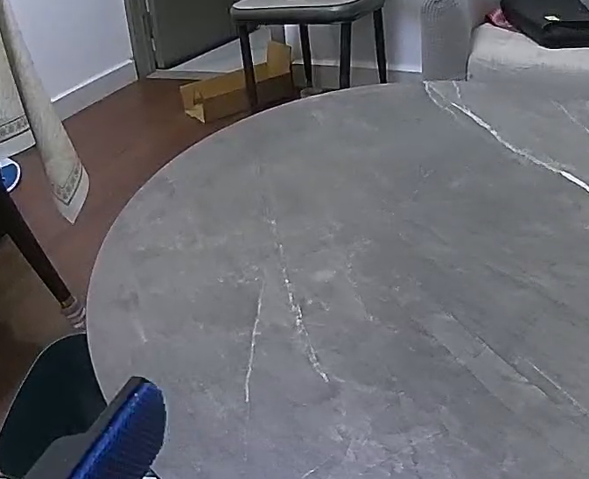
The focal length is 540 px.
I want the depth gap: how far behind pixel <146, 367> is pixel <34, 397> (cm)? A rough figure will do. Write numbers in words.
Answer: Thirty-three centimetres.
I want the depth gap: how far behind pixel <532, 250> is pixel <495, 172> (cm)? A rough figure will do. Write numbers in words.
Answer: Eight centimetres.
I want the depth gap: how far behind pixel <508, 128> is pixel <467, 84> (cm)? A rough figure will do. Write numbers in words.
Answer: Nine centimetres.
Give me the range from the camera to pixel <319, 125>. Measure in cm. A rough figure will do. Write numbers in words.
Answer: Forty-six centimetres.
